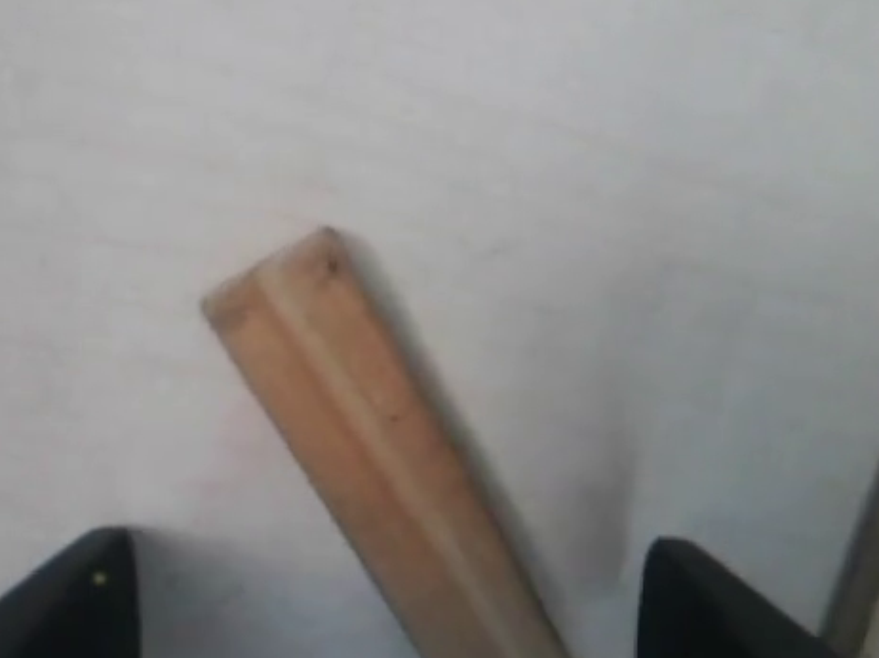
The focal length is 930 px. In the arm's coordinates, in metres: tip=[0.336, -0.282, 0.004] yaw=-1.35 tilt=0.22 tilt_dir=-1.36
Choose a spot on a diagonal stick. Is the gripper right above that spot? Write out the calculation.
Diagonal stick: at (415, 529)
Where the gripper would land: (386, 575)
Error right in the picture ≈ 0.004 m
Error up in the picture ≈ 0.006 m
Picture right, in the arm's axes = (cos(yaw), sin(yaw)) = (cos(-1.35), sin(-1.35)) = (0.219, -0.976)
Picture up, in the arm's axes = (-sin(yaw), cos(yaw)) = (0.976, 0.219)
Move = error right × picture right + error up × picture up = 0.004 × (0.219, -0.976) + 0.006 × (0.976, 0.219) = (0.007, -0.003) m
New position = tip + move = (0.336, -0.282) + (0.007, -0.003) = (0.343, -0.285) m
Distance to move = √(0.007² + (-0.003)²) = 0.008 m
Lined up (within 0.02 m)? 0.008 < 0.02, so yes
